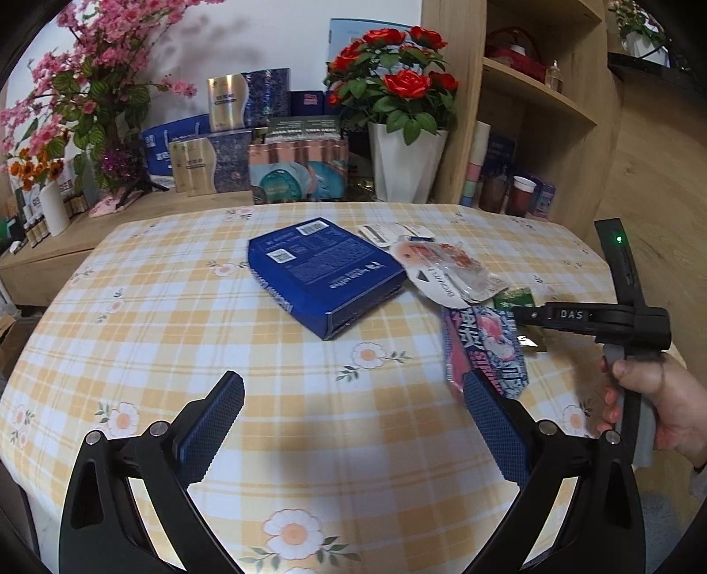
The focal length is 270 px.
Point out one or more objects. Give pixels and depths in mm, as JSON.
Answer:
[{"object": "pink-and-blue shiny foil snack wrapper", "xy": [484, 349], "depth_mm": 225}, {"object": "dark blue rectangular cardboard box", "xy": [323, 274], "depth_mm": 266}, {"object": "desk", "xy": [146, 309], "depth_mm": 262}]

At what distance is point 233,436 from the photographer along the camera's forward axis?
6.77 inches

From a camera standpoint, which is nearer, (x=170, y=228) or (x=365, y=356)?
(x=365, y=356)

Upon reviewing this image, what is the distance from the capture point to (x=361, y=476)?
0.521ft

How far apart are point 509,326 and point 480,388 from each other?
7.08 inches

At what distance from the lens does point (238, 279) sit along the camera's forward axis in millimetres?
315

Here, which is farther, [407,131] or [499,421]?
[407,131]

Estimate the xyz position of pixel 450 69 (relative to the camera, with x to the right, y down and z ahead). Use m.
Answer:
(0.226, -0.512, 0.431)

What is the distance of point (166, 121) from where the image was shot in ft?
2.050

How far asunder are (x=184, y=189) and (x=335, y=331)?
27.30 inches

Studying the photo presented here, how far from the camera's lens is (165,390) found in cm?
19.1

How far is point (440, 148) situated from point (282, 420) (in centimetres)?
57.2

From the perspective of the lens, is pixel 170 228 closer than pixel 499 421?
No

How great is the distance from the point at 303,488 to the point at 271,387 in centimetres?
8.9

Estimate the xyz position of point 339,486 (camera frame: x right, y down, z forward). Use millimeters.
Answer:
(-9, 132, 152)

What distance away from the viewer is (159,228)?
0.420 metres

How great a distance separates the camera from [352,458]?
0.169 m

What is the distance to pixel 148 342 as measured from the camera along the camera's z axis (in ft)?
0.743
